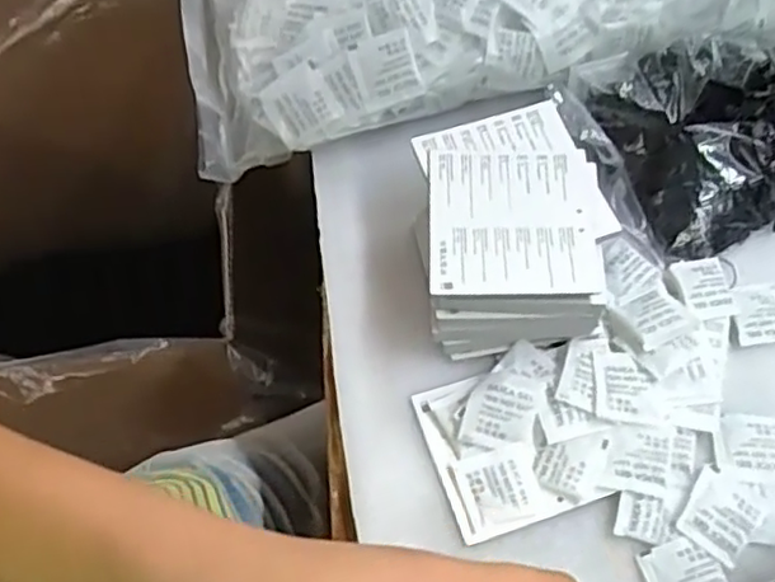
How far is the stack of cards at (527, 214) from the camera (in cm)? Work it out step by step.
Edge pixels: (497, 114), (540, 345)
Actual size ≈ 13.7 cm
Size in pixels = √((540 - 497)² + (345 - 114)²) = 235 px
Focal length ≈ 770 px
Depth = focal length × actual size / size in pixels = 770 × 13.7 / 235 = 44.9 cm
